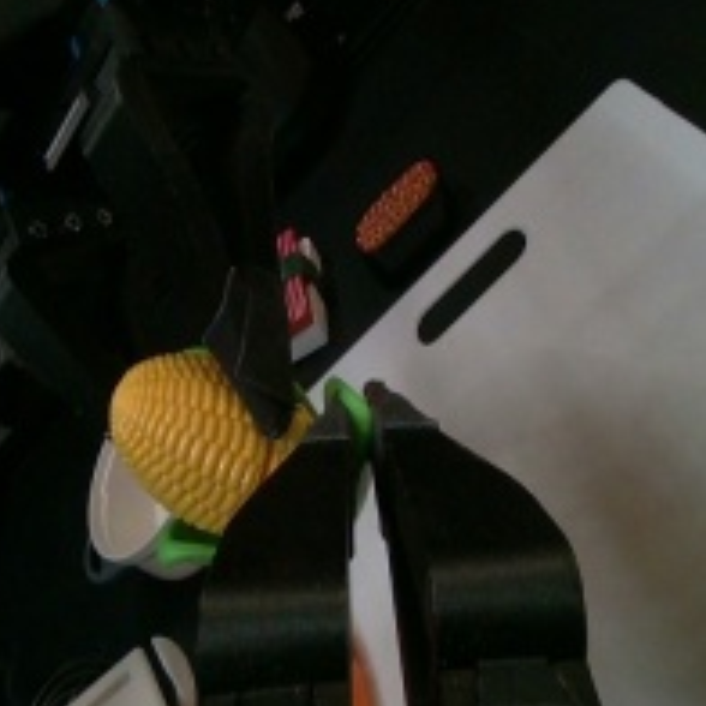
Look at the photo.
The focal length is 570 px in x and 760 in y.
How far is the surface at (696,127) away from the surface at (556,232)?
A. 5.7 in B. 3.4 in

B. 3.4 in

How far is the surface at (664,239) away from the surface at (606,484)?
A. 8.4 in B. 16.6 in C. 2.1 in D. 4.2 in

D. 4.2 in

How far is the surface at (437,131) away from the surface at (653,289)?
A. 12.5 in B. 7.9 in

B. 7.9 in

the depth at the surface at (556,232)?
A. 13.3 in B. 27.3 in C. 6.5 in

A. 13.3 in

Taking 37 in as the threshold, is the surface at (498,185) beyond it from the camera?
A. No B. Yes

A. No

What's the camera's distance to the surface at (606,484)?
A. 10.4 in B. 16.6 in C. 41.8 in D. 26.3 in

A. 10.4 in

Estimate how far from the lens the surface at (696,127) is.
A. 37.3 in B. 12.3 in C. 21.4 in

B. 12.3 in

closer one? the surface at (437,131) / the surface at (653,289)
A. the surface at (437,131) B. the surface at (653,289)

B. the surface at (653,289)

